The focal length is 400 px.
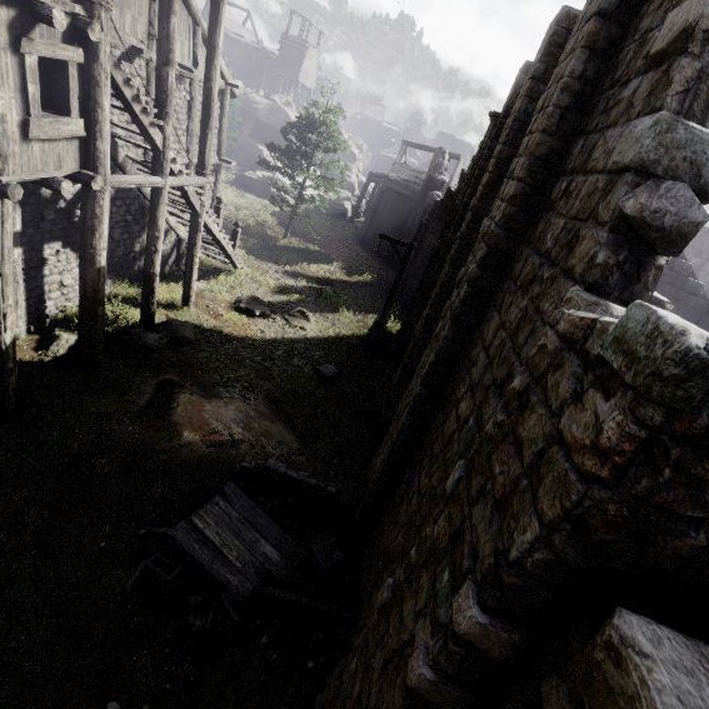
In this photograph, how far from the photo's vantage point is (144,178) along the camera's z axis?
10.5 meters

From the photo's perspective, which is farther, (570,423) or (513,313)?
(513,313)

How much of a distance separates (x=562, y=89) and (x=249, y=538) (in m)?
9.06

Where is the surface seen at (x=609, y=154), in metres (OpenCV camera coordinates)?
(2.50, -1.96, 3.84)

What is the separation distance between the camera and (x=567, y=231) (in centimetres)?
417

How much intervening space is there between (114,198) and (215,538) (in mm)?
10961

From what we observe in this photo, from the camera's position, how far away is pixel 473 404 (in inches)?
200

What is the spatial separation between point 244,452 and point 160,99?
923 cm

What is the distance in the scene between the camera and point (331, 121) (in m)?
21.9

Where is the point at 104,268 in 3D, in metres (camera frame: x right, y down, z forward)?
(-6.18, -2.13, 10.03)

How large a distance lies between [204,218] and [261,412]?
7.23 m

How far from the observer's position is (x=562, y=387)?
2.22m

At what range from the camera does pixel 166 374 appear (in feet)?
38.6

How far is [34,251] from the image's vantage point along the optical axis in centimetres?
1069

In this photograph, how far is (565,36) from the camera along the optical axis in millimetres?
8213

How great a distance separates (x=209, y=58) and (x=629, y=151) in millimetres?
12541

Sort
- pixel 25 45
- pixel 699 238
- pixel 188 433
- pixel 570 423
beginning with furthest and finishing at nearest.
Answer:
pixel 699 238
pixel 188 433
pixel 25 45
pixel 570 423

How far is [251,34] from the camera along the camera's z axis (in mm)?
48707

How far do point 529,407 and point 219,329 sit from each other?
14.0m

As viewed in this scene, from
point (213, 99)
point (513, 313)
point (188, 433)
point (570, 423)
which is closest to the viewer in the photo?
point (570, 423)

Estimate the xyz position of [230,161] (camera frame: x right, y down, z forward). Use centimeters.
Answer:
(-544, -849, 1769)

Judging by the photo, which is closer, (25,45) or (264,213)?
(25,45)

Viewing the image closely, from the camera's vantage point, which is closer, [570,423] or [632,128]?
[570,423]
